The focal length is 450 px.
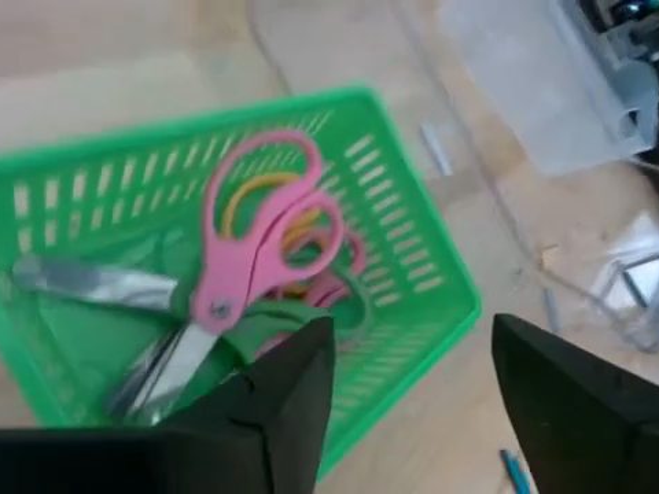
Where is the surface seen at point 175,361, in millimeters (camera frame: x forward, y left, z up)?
(156, 52, -39)

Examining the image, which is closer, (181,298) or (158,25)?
(181,298)

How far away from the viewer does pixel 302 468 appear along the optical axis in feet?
0.254

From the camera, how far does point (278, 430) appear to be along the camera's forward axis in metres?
0.065

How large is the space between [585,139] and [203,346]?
1.045 feet

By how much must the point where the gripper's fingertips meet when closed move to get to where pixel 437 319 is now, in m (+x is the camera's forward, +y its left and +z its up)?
(0.078, -0.026, -0.010)

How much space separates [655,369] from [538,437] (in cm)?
43.7

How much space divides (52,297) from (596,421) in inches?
6.26

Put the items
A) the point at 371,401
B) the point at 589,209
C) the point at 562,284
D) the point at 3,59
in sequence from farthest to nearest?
the point at 589,209 → the point at 562,284 → the point at 3,59 → the point at 371,401

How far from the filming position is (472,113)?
339mm

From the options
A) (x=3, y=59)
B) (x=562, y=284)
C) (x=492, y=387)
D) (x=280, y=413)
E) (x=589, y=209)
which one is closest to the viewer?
(x=280, y=413)

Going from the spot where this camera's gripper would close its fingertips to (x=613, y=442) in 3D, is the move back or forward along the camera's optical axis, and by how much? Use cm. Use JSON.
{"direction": "back", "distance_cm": 5.0}

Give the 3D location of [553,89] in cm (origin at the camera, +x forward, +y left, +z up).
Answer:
(31.6, -16.6, 11.7)

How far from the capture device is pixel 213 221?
0.160 metres

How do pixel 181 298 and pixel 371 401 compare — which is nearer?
pixel 371 401

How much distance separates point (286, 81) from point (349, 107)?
6.8cm

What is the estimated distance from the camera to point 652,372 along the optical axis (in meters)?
0.398

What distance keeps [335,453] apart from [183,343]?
6.5 cm

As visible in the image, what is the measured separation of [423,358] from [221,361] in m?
0.076

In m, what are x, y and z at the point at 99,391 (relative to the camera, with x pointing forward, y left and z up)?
(0.153, 0.076, -0.048)

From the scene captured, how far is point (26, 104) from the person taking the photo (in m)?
0.170

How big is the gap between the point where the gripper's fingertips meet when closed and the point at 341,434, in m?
0.048

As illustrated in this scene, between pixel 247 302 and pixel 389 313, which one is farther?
pixel 389 313

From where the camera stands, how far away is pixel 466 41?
33.4 cm

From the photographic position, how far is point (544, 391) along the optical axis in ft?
0.251

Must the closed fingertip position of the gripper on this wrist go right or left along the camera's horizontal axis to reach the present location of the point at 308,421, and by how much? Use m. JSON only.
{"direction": "left", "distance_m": 0.024}

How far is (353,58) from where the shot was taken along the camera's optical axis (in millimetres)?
279
